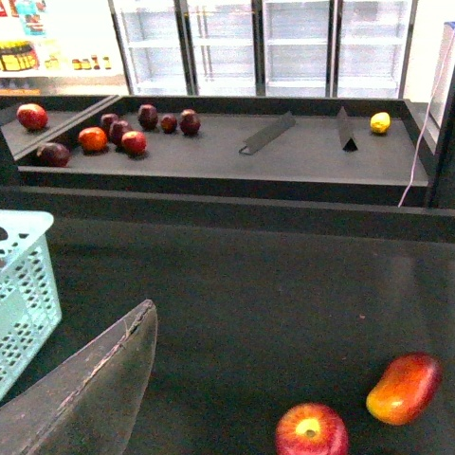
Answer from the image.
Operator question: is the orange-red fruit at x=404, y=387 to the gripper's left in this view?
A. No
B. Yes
A. No
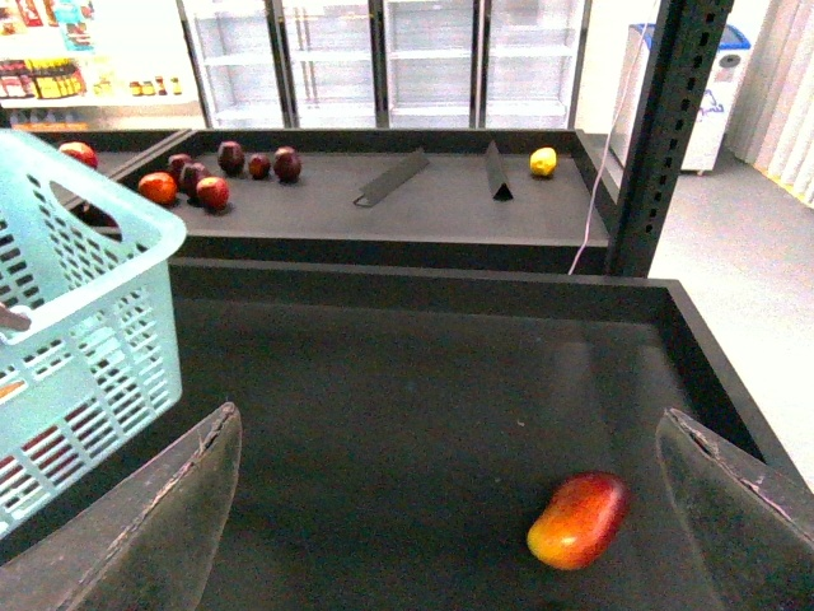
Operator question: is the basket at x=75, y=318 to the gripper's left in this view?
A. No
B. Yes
B. Yes
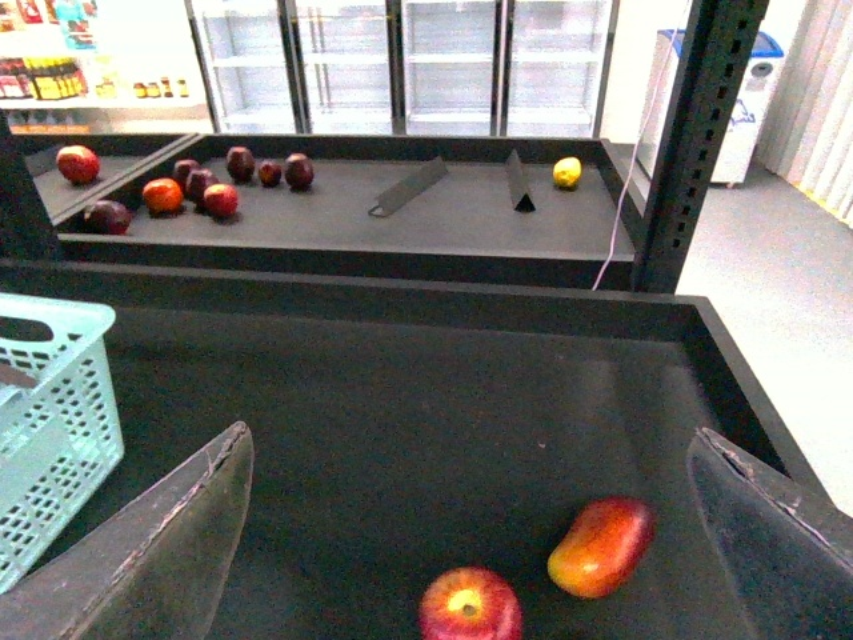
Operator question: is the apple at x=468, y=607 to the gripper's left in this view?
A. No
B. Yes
A. No
